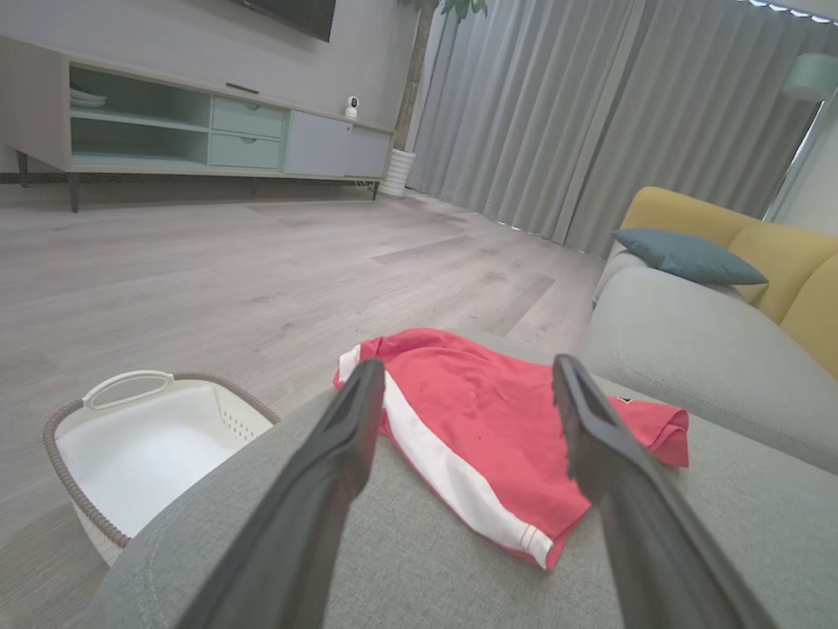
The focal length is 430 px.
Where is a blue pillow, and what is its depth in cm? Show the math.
Position in the image: (680, 254)
Opposite edges: (615, 232), (765, 282)
Size in pixels = sqrt((765 - 615)**2 + (282 - 232)**2) = 158 px
Physical size ~ 64.3 cm
Depth = focal length * physical size / size in pixels = 430 * 64.3 / 158 = 175.0 cm
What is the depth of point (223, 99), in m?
1.784
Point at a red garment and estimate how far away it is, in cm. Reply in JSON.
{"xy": [470, 422], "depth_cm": 35.1}
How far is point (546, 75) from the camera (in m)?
3.503
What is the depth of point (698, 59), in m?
3.151
